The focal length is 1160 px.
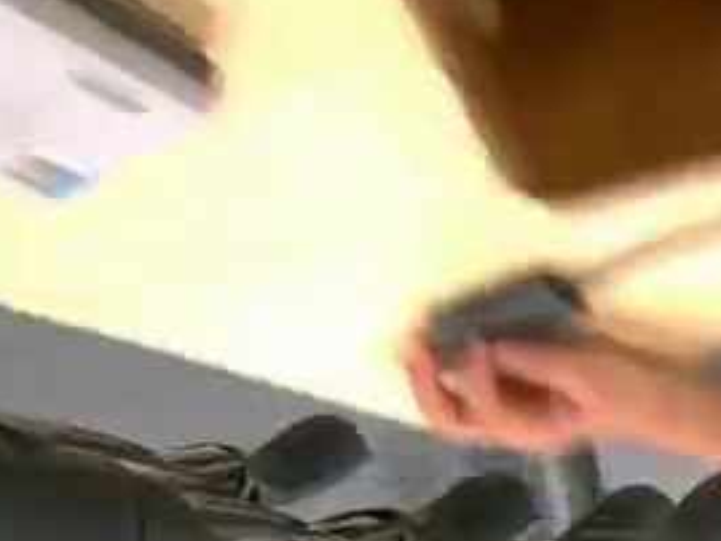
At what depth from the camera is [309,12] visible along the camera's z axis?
0.40 metres

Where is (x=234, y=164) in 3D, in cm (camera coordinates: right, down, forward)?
(-4.9, -4.3, 47.4)

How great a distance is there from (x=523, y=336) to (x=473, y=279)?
0.183ft

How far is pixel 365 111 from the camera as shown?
45.3 centimetres

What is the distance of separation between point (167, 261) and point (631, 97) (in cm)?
32.1

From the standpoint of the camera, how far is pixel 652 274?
61.5 cm

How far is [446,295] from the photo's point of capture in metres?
0.61

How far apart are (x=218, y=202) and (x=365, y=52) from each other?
0.11 meters

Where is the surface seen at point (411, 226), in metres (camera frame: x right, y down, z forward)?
(0.025, -0.021, 0.538)

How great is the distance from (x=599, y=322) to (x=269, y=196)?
24.4cm

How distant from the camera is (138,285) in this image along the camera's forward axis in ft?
1.82

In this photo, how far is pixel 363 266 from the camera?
1.861 feet

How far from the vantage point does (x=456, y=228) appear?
0.55 meters

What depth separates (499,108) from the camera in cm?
25.8

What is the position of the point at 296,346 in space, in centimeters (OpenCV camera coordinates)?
(-3.3, 4.0, 64.1)

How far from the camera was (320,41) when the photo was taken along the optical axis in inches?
16.21
